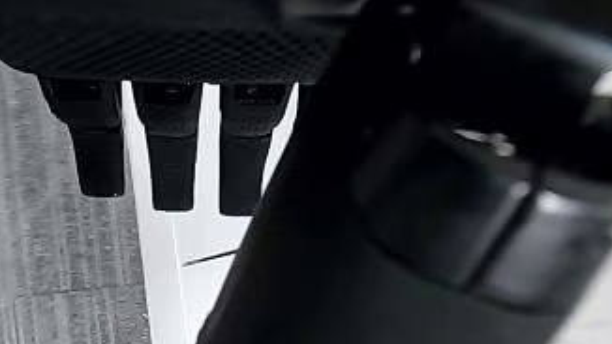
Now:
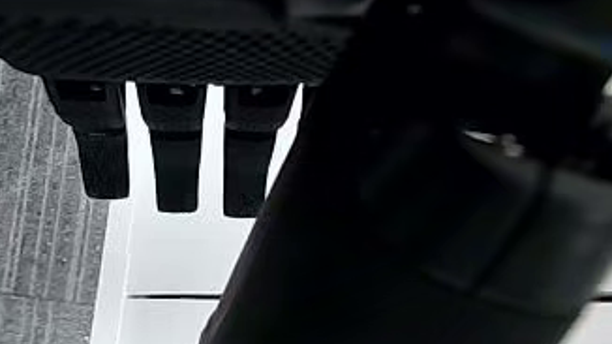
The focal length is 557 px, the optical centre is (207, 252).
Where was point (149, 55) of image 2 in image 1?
on the gripper
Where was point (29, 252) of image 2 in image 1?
[75, 249]
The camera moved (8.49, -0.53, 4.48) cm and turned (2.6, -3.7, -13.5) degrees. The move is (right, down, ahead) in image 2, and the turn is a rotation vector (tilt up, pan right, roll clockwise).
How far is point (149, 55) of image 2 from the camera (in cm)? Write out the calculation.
In image 1: it moves with the camera, so can't triangulate
Depth by eye ≈ 7.9 cm
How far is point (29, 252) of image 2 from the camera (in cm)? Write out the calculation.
In image 1: (75, 249)
Lens distortion: small
With the camera's turn undone = (75, 249) rotated by (-2.6, 3.7, 13.5) degrees = (114, 248)
Parallax in x = 114 − 29 = 85 px
Pixels from centre = 114 − 207 = -93 px
Depth = (focal length × move right − pixels from centre × move ahead) ÷ parallax = (557 × 8.49 − (-93) × 4.48) ÷ 85 = (4728.93 − (-416.64)) ÷ 85 = 5145.57 ÷ 85 = 60.5 cm
